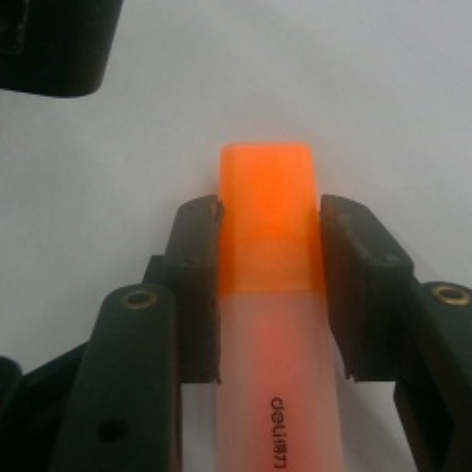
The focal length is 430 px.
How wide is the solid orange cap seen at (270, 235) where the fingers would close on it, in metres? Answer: About 0.020 metres, judging by the image.
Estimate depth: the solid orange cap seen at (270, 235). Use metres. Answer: About 0.087 metres.
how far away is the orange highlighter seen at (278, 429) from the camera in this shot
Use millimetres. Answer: Around 72 millimetres.
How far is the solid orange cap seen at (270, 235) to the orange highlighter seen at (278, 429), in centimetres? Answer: I get 3.6 centimetres.
